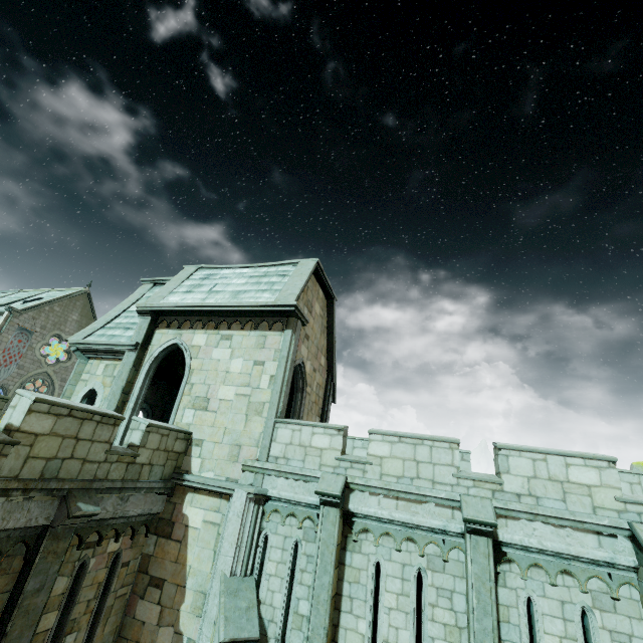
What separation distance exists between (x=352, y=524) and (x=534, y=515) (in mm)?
4218

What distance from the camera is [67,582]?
711cm

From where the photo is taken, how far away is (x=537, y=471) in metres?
7.56

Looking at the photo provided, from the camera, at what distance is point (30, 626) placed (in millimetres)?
6223

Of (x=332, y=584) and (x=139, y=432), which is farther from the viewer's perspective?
(x=139, y=432)

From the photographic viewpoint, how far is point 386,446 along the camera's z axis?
28.5 feet

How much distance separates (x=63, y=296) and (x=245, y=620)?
43.3 meters

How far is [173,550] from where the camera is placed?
906 cm

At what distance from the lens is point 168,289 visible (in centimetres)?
1349

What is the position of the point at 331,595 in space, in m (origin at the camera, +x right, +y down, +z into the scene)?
(0.22, 6.25, 7.34)

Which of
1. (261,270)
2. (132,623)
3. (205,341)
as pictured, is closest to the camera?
(132,623)

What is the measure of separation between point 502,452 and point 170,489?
9263 millimetres

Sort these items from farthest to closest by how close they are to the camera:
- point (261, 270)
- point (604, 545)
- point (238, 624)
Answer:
point (261, 270), point (238, 624), point (604, 545)

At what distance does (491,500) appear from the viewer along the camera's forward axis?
730cm

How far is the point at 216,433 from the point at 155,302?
5.84m

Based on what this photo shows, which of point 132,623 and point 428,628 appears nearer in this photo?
point 428,628

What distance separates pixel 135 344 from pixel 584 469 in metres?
14.1

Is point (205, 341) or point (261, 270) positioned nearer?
point (205, 341)

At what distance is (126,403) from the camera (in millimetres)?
11758

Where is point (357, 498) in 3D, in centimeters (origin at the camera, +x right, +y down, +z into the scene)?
(93, 460, 834)

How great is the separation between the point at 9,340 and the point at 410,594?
4301cm

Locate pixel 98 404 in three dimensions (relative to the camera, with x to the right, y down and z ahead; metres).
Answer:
(-8.34, 3.11, 12.05)

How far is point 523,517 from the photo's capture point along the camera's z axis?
7.19m
